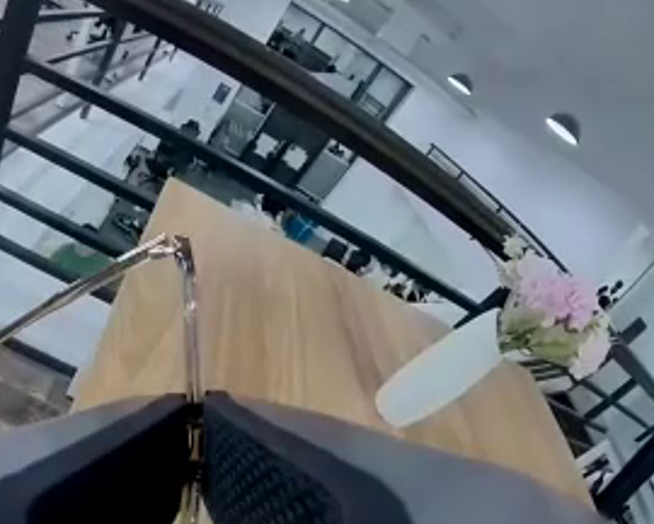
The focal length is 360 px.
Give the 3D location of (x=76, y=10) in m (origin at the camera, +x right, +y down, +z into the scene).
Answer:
(-0.770, -0.832, 0.826)

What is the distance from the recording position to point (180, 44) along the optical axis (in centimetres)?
52.2

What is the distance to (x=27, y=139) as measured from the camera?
1.854 feet

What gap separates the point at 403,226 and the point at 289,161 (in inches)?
91.67

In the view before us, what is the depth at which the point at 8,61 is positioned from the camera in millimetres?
444

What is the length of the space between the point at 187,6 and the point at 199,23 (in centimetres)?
3.9

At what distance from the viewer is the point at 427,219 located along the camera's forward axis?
646.1 centimetres

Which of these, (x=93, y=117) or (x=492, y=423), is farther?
(x=93, y=117)

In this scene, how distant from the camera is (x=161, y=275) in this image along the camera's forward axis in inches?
15.68

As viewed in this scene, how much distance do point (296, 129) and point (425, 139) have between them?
233.5cm

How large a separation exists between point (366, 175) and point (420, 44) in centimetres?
251.5

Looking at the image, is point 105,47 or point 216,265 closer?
point 216,265

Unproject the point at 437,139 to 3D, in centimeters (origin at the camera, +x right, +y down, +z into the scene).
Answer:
(210.3, -217.7, 674.1)

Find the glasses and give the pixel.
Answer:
[187,316]

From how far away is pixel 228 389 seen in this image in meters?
0.360

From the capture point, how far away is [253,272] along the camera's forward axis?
534mm

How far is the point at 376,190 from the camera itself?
691.5 cm

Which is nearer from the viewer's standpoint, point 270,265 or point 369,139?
point 270,265
